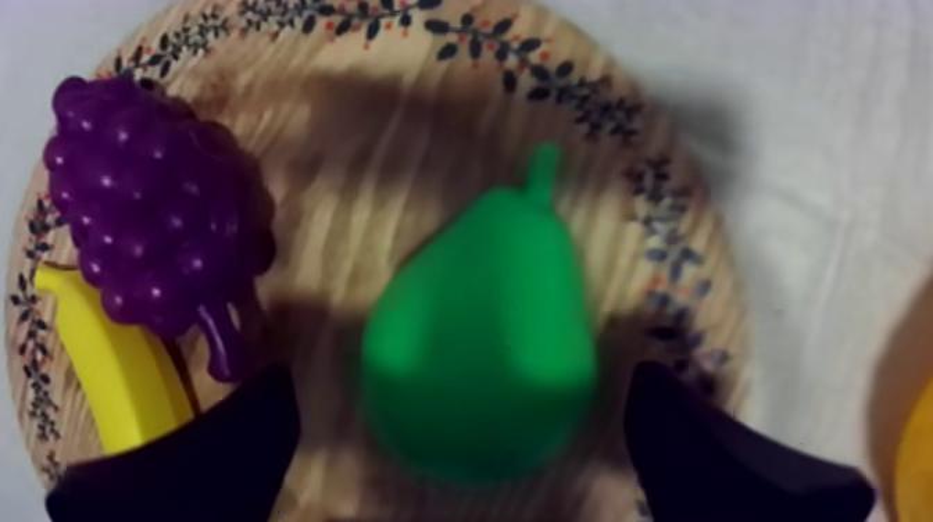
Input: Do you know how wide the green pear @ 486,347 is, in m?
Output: about 0.058m
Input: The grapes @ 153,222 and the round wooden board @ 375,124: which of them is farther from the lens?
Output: the round wooden board
